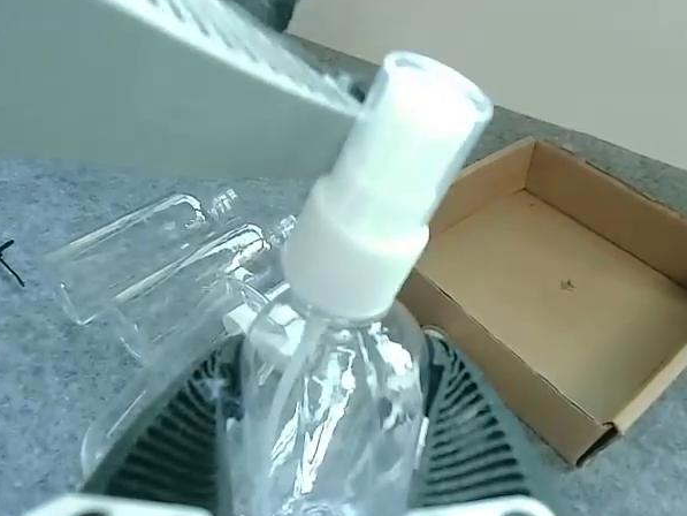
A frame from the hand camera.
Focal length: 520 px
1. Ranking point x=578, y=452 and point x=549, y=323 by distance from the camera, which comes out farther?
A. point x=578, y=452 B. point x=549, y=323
B.
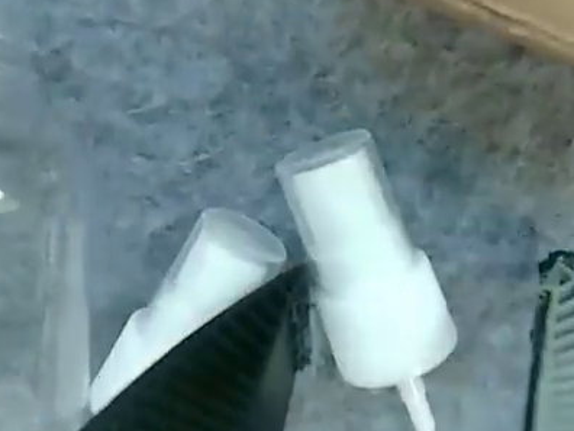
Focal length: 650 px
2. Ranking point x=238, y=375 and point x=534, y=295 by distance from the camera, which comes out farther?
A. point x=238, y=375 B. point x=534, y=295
B.
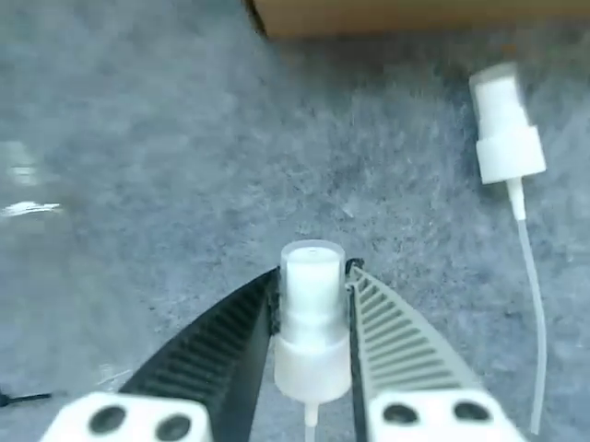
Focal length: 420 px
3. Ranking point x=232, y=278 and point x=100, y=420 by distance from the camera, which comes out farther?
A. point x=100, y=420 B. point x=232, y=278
B.
